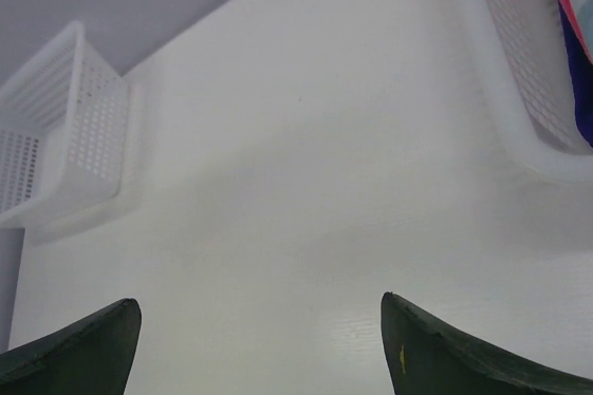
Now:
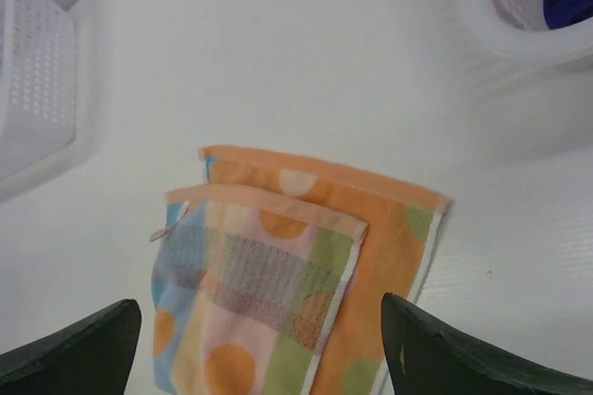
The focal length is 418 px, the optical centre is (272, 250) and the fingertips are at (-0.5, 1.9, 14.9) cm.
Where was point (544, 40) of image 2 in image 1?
[580, 163]
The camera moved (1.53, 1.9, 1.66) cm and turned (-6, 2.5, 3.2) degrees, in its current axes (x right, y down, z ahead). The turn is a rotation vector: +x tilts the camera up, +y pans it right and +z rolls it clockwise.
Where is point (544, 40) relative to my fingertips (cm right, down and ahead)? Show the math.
In image 1: (580, 163)
Lens distortion: small
Corrected for the turn = (580, 163) rotated by (6, -2.5, -3.2) degrees = (555, 103)
Parallax in y = 103 - 40 = 63 px
Pixels from centre = 103 - 250 = -147 px
Depth = (focal length × move down - pixels from centre × move ahead) / parallax = (418 × 1.9 - (-147) × 1.66) / 63 = (794.2 - (-244.02)) / 63 = 1038.22 / 63 = 16.5 cm
Right of the camera ≈ 10.9 cm
Down from the camera ≈ -8.4 cm
Offset = (right, down, depth) - fingertips = (10.9, -8.4, 16.5) - (-0.5, 1.9, 14.9) = (11.4, -10.3, 1.6) cm
Between the fingers? no
